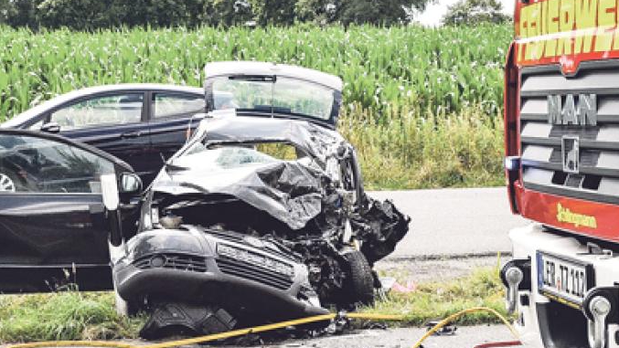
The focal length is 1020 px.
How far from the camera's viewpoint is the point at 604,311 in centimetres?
355

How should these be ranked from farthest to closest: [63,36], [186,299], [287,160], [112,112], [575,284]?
[63,36], [112,112], [287,160], [186,299], [575,284]

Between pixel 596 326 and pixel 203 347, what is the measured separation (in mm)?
3264

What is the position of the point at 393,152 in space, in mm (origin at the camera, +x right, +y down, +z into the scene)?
(1305, -340, 15819)

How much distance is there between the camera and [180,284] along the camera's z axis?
6.32m

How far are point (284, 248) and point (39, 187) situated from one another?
1810mm

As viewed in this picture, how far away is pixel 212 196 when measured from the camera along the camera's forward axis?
696cm

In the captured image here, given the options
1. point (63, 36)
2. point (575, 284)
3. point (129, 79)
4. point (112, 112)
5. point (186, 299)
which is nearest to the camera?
point (575, 284)

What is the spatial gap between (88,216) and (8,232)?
1.75ft

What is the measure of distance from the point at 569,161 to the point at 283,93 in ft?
17.0

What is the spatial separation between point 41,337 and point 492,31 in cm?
2345

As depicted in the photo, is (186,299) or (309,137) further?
(309,137)

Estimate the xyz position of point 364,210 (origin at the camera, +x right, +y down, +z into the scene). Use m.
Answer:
(0.47, 0.31, 8.68)

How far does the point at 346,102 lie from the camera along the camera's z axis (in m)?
18.8

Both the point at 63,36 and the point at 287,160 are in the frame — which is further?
the point at 63,36

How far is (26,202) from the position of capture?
23.2ft

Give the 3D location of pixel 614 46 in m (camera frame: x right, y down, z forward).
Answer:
(1.10, -0.46, 3.66)

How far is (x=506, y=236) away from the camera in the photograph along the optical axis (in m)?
10.4

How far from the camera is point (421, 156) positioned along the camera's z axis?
51.3 feet

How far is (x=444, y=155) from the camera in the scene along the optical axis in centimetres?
1545

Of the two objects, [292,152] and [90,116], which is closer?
[292,152]

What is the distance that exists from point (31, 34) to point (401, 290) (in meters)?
22.6

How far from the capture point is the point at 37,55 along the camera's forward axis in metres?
22.2
